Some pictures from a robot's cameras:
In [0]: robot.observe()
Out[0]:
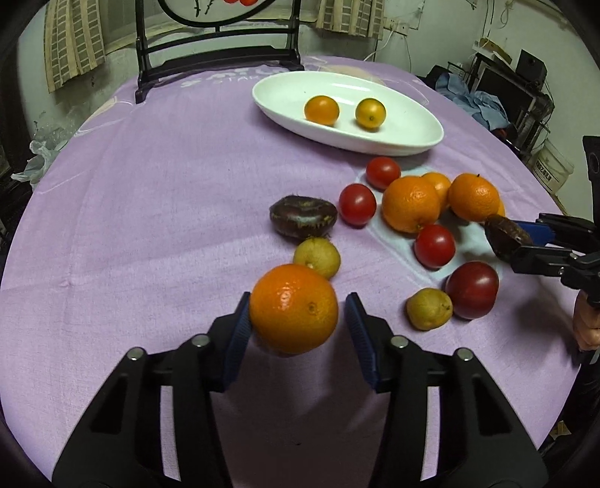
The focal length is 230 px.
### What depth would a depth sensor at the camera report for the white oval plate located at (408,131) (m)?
Somewhere near 0.272 metres.

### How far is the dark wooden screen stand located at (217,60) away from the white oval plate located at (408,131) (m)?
That's roughly 0.422 metres.

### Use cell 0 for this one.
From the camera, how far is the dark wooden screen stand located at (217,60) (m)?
Estimated at 0.371 metres.

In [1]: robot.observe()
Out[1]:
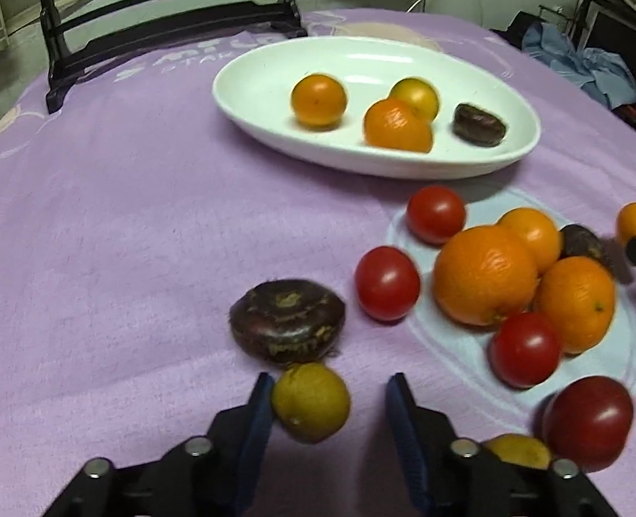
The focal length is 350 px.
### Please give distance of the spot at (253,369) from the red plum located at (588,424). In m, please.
Best guess: 0.126 metres.

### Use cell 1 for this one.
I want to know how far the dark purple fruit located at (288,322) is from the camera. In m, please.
The camera is 0.114 metres from the dark purple fruit located at (288,322).

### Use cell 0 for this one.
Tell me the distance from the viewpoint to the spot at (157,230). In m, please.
That's 0.145 metres.

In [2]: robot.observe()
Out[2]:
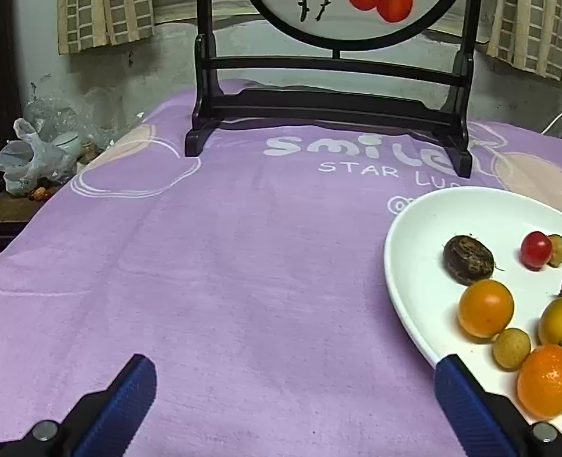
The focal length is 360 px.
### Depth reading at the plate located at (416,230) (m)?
Depth: 0.268 metres.

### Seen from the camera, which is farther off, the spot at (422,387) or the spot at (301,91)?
The spot at (301,91) is further away.

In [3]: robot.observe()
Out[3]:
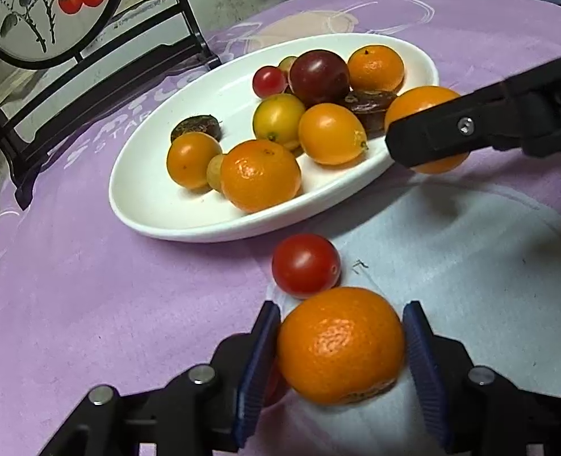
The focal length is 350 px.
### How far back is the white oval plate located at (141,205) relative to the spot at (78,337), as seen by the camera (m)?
Estimated 0.037 metres.

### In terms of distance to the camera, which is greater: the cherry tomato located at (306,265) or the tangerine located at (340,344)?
The cherry tomato is deeper.

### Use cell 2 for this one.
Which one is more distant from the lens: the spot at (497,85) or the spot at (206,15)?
That would be the spot at (497,85).

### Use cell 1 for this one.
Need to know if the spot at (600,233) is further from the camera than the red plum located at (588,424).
yes

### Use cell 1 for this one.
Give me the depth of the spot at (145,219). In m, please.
About 0.178 metres from the camera.

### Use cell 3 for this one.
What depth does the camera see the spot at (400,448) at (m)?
The depth is 0.101 metres.

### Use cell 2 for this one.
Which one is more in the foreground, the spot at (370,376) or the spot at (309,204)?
The spot at (370,376) sits closer.

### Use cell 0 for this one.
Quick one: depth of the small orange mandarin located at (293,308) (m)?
Somewhere near 0.093 metres.

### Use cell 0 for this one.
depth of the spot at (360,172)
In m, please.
It's roughly 0.206 metres from the lens.

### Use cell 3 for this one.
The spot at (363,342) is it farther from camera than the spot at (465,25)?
no

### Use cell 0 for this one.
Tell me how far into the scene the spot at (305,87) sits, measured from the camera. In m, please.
Roughly 0.316 metres.

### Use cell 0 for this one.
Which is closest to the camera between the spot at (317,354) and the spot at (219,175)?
The spot at (317,354), by the look of it.

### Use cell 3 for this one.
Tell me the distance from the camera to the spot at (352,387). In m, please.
About 0.100 metres.

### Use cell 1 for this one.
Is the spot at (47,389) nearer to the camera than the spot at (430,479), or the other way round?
That's the spot at (430,479).

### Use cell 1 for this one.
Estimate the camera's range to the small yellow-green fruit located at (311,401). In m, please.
Roughly 0.101 metres from the viewpoint.

